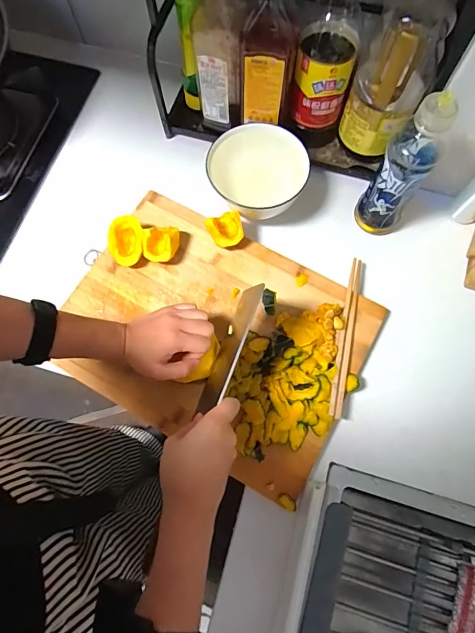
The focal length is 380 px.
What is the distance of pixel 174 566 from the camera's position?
294 mm

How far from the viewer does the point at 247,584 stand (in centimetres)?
55.3

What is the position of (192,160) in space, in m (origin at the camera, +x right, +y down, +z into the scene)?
(-0.105, -0.368, 0.885)

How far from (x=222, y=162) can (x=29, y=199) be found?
0.323 m

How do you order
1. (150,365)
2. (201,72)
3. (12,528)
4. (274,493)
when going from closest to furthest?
(12,528) → (150,365) → (274,493) → (201,72)

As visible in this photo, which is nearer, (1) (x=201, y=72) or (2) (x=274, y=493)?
(2) (x=274, y=493)

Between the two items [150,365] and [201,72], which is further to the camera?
[201,72]

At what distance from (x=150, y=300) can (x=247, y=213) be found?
19.1cm

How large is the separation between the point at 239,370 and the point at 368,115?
404 mm

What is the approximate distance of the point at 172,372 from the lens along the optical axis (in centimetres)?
43.7

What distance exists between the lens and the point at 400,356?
2.255 feet

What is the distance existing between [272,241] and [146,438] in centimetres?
75.8

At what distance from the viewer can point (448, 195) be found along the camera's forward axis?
604 millimetres

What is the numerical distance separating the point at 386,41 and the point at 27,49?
0.658 metres

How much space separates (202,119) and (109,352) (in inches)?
17.70

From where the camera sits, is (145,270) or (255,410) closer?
(255,410)

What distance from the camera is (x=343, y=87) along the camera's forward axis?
1.734ft

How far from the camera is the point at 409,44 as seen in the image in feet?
1.440

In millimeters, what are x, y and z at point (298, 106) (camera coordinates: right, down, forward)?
(94, -323, 578)

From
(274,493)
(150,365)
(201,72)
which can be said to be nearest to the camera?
(150,365)

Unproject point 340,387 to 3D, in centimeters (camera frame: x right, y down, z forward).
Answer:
(13.7, 9.4, 49.6)

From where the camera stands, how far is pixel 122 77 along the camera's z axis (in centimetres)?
74.2

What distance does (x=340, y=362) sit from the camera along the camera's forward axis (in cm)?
50.7
